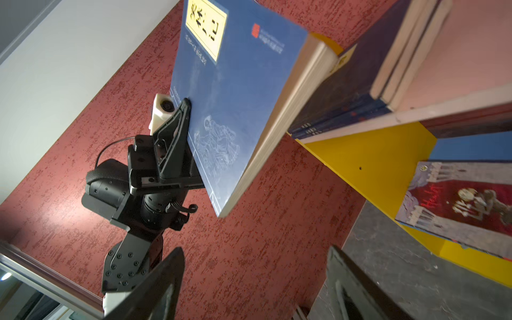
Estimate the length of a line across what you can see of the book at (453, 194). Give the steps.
True size ≈ 13.4 cm
Edges: (453, 241), (454, 162)
Size in the image = √((454 − 453)² + (241 − 162)²) = 79 px
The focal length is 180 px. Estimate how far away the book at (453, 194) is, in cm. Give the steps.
Distance from the camera = focal length × true size ÷ size in the image = 180 × 13.4 ÷ 79 = 30.5 cm
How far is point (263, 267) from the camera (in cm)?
63.2
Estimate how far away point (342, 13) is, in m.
0.51
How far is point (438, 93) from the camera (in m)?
0.13
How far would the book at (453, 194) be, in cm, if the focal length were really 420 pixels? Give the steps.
Distance from the camera = focal length × true size ÷ size in the image = 420 × 13.4 ÷ 79 = 71.2 cm
